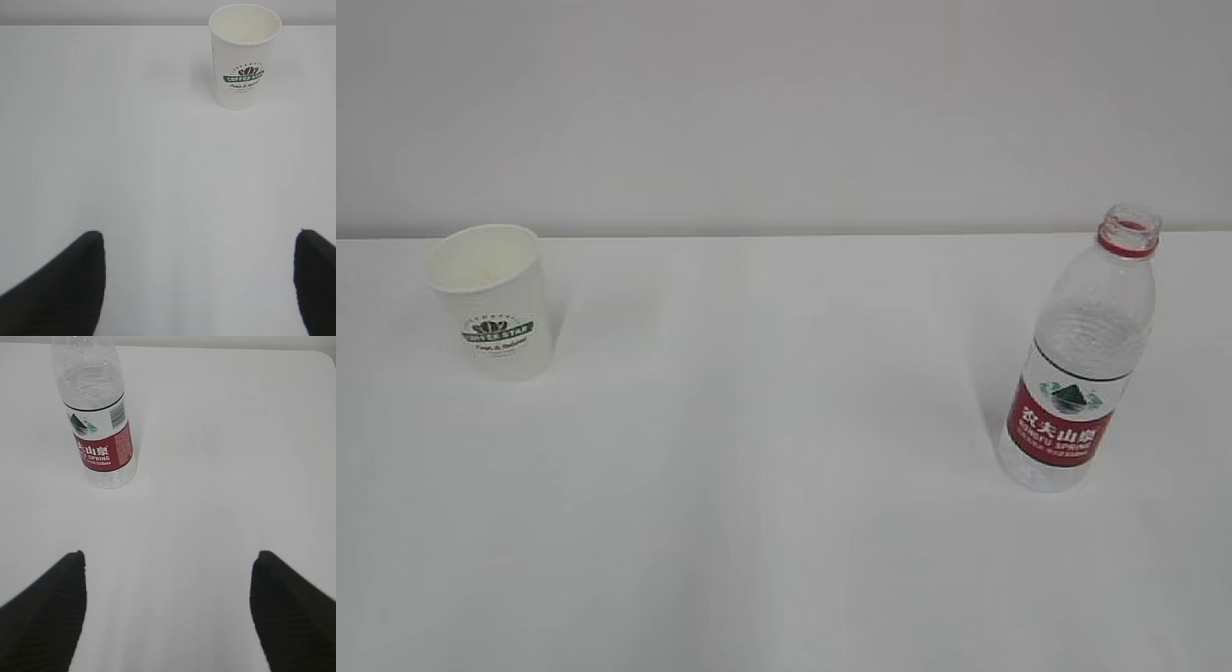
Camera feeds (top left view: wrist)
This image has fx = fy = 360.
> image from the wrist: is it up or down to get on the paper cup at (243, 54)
Up, in the camera frame.
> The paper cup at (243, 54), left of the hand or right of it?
Hmm, right.
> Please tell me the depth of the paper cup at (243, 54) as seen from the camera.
43.6 cm from the camera.
